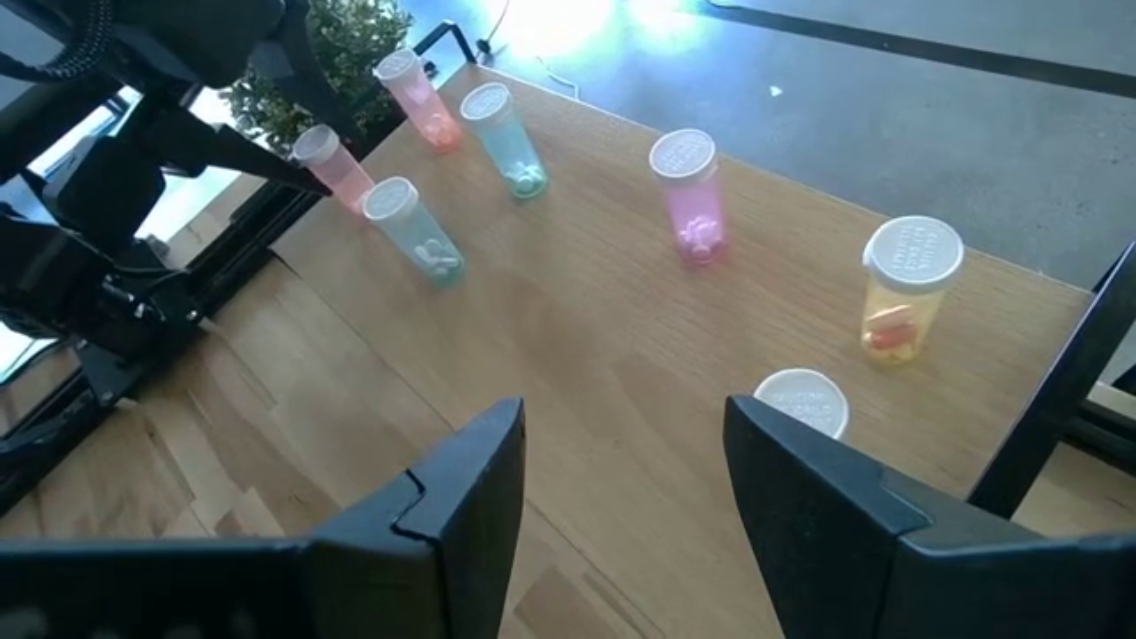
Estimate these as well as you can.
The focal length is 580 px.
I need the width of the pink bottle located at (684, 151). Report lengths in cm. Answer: 2.2 centimetres.
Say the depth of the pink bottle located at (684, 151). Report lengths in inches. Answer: 9.0 inches.
